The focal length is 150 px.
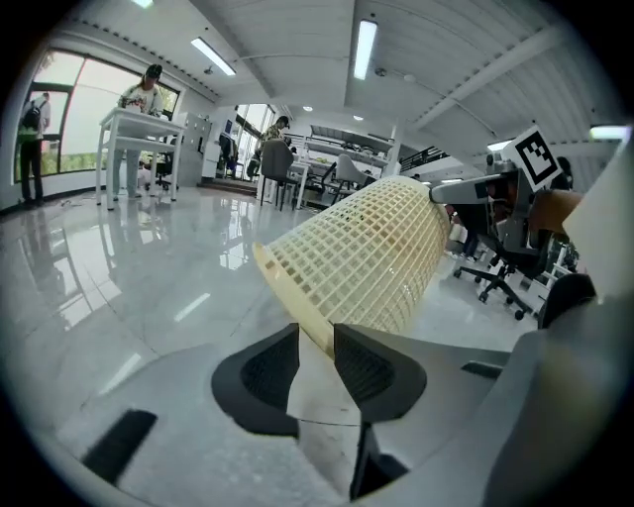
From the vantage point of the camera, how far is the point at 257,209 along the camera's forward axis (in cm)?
160.1

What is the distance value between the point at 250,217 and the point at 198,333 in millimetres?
1098

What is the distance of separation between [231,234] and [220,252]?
23.5 cm

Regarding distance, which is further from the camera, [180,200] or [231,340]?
[180,200]

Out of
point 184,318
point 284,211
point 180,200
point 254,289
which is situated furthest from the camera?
point 284,211

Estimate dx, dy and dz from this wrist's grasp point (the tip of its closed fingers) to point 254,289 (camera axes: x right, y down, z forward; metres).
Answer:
(-0.180, 0.052, 0.276)

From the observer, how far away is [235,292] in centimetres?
35.4

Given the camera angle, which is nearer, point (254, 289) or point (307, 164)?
point (254, 289)

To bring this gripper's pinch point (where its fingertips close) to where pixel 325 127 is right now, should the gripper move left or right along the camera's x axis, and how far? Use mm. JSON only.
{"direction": "right", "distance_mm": 174}

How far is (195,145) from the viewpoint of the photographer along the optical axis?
2669mm

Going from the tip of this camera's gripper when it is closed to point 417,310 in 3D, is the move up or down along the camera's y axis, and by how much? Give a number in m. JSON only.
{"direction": "down", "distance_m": 0.158}

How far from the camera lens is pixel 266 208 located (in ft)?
5.984

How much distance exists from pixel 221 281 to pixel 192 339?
19.3 centimetres

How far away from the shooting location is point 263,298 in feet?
1.196

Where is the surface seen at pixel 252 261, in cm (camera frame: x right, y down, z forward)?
(-23.7, 3.9, 52.3)

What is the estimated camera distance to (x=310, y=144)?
9.262 ft

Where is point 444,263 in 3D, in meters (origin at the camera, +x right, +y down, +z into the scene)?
(1.417, 0.142, 1.370)

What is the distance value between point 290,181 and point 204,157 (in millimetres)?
3446

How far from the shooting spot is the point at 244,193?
10.374 ft

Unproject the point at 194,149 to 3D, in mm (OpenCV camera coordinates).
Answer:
(-3079, -2583, 2700)

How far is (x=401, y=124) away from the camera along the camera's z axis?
2.756 m

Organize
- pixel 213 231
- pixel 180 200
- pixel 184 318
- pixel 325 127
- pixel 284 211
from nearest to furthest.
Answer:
pixel 184 318 → pixel 213 231 → pixel 180 200 → pixel 284 211 → pixel 325 127

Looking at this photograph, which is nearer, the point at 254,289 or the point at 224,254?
the point at 254,289

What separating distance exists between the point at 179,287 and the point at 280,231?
739 millimetres

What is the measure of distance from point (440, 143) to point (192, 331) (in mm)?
5458

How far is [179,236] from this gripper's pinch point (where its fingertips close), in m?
0.781

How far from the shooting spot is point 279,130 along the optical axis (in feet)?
7.283
